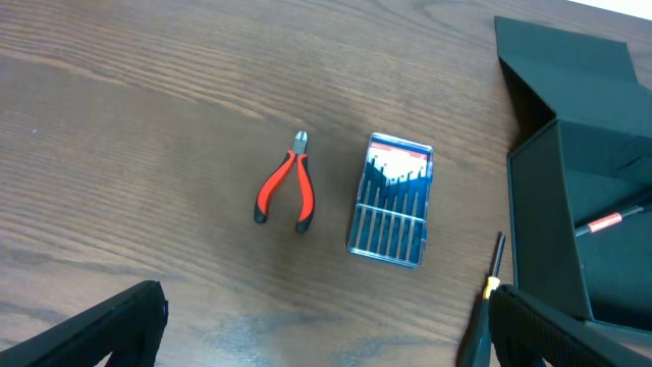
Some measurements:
Reading the scene right to left like a line of text, which comes first, the black-handled screwdriver at (476, 352) or the pliers at (295, 154)?
The black-handled screwdriver.
Numbering the items starting from the image's right edge, which gets number 1, the black-handled screwdriver at (476, 352) or the pliers at (295, 154)?
The black-handled screwdriver.
